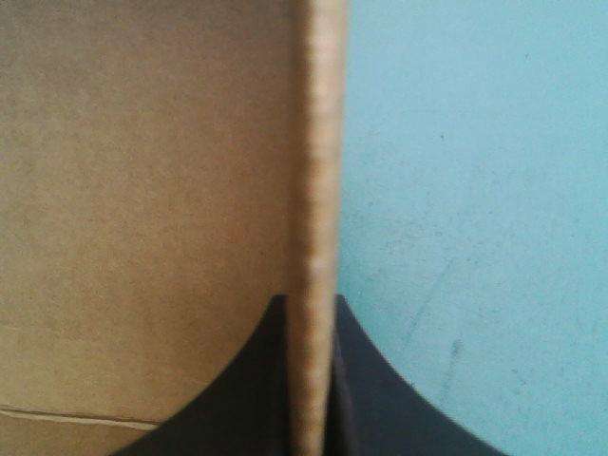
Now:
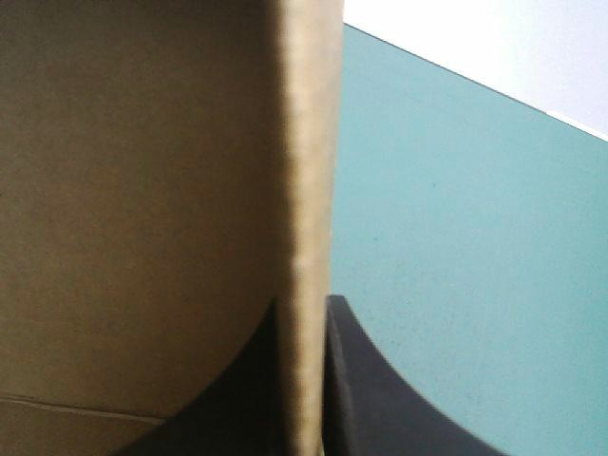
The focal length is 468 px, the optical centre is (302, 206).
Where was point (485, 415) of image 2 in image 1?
[583, 345]
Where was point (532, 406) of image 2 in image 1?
out of view
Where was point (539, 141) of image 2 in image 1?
out of view
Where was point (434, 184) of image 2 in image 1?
[508, 55]
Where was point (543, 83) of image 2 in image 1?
out of view
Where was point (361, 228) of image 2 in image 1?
[404, 126]
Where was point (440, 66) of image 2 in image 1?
out of view
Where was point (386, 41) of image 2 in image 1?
out of view
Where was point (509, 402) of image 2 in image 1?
out of view
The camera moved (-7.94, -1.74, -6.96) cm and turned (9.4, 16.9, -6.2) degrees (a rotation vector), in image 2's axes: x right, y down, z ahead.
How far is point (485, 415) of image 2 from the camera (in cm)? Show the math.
Match in image 1: (583, 345)
Lens distortion: small
Without the rotation = (583, 345) rotated by (-9.4, -16.9, 6.2) degrees = (412, 433)
Parallax in x = 412 - 485 = -73 px
Pixels from centre = 412 - 302 = 110 px
Depth = (focal length * move right - pixels from centre * move ahead) / parallax = (468 * (-7.94) - 110 * (-6.96)) / (-73) = (-3715.92 - (-765.6)) / (-73) = -2950.32 / (-73) = 40.4 cm
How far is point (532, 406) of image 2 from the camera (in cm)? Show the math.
Match in image 1: out of view, so can't triangulate
Depth ≈ 41.6 cm
